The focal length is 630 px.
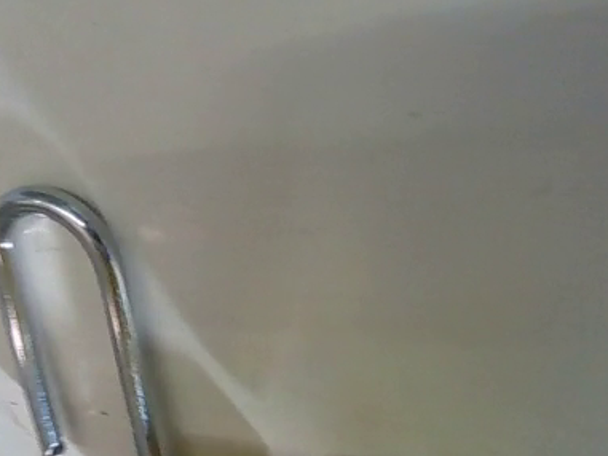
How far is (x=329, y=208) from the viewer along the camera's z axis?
7.6 centimetres

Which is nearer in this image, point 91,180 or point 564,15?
point 564,15

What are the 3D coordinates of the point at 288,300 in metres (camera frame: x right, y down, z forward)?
(-0.002, 0.010, 0.084)

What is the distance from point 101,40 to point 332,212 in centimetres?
3.4

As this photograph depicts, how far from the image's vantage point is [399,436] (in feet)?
0.297

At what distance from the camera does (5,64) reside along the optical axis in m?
0.078

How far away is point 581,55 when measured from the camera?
0.062 m

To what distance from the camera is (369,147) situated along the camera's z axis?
71 millimetres

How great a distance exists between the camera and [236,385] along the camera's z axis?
3.74 inches

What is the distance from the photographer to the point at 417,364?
0.275 feet

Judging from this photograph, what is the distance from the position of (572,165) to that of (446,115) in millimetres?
13

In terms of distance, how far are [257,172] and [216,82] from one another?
1.2cm

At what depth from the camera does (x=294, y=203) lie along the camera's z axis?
77 millimetres

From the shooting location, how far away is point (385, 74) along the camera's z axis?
6.7 centimetres

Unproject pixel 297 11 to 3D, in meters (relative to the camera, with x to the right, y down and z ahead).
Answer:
(-0.001, -0.022, 0.066)

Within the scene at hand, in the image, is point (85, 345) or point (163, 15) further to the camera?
point (85, 345)

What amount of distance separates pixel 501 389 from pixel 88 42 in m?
0.067

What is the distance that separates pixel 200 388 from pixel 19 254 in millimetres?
36

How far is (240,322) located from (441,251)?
0.099 ft

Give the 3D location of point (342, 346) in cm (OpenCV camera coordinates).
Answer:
(0.5, 1.6, 8.6)

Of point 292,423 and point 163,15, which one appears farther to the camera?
point 292,423
